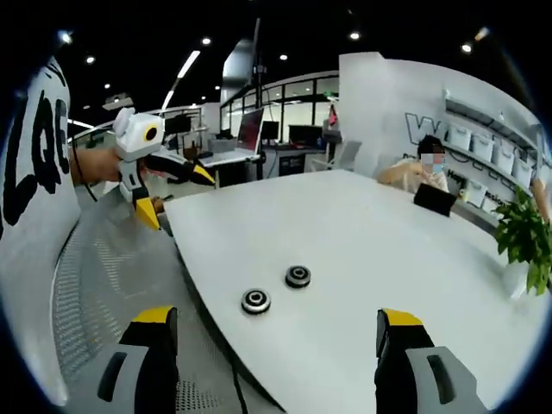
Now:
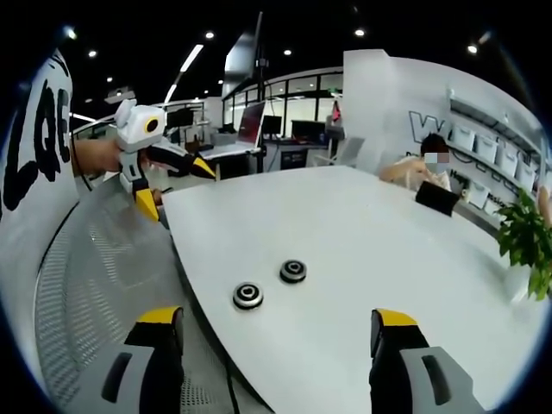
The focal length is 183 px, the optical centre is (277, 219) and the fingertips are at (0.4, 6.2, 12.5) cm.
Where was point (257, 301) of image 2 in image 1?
[264, 306]
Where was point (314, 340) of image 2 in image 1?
[321, 342]
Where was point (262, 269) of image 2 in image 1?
[267, 275]
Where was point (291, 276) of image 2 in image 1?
[296, 281]
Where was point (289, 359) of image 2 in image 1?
[297, 361]
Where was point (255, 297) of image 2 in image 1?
[263, 303]
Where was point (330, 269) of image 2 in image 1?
[333, 273]
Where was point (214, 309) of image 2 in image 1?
[223, 315]
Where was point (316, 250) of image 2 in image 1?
[319, 255]
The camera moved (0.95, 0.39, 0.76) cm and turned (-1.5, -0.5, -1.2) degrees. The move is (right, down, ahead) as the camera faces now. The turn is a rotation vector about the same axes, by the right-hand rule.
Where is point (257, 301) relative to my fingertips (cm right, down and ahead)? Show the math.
Same point in image 1: (264, 306)
Lens distortion: small
Without the rotation = (264, 306) rotated by (1.5, 0.5, 1.2) degrees = (264, 300)
Parallax in x = 264 - 257 = 7 px, too small to triangulate
Depth ≈ 22.8 cm
Right of the camera ≈ -2.8 cm
Down from the camera ≈ 11.0 cm
Offset = (right, down, depth) - fingertips = (-2.8, 11.0, 22.8) - (0.4, 6.2, 12.5) = (-3.2, 4.8, 10.3) cm
Is that point where the fingertips would close? no
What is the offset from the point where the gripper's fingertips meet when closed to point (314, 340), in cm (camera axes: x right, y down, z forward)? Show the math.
Same point in image 1: (321, 342)
Lens distortion: too large to triangulate
Depth ≈ 19.4 cm
Right of the camera ≈ 4.7 cm
Down from the camera ≈ 15.5 cm
Offset = (right, down, depth) - fingertips = (4.7, 15.5, 19.4) - (0.4, 6.2, 12.5) = (4.3, 9.3, 6.9) cm
Is that point where the fingertips would close? no
